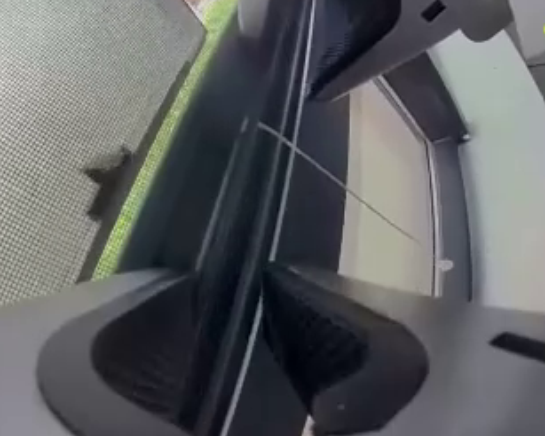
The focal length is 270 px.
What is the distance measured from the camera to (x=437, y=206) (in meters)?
0.70

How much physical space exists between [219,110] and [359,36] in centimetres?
8.5

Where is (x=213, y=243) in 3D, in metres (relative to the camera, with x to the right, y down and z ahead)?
(-0.024, 0.011, 0.114)

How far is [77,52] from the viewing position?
283mm

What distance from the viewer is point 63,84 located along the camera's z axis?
0.910 feet

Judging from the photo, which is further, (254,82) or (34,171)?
(34,171)

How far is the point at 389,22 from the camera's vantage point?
102mm

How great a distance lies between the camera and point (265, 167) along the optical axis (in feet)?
0.42

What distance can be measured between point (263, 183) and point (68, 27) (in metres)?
0.42

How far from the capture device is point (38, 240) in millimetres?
289

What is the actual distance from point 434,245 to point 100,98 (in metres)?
0.82

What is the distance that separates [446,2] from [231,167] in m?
0.12

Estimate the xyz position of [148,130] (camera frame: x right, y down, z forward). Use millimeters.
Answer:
(-207, -140, 398)

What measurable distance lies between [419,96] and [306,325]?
2.430 ft

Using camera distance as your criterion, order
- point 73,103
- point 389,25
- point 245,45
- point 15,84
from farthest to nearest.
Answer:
point 73,103 > point 15,84 > point 245,45 > point 389,25

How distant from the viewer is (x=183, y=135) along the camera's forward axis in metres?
0.10

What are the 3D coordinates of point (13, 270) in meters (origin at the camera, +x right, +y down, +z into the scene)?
(-0.327, 0.094, 0.266)

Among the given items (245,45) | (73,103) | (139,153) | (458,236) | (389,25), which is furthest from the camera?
(458,236)

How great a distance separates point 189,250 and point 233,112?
6.6cm

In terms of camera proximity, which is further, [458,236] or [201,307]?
[458,236]

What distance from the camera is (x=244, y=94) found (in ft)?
0.40

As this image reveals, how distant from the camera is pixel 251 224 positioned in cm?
12.4

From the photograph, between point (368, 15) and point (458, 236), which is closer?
point (368, 15)
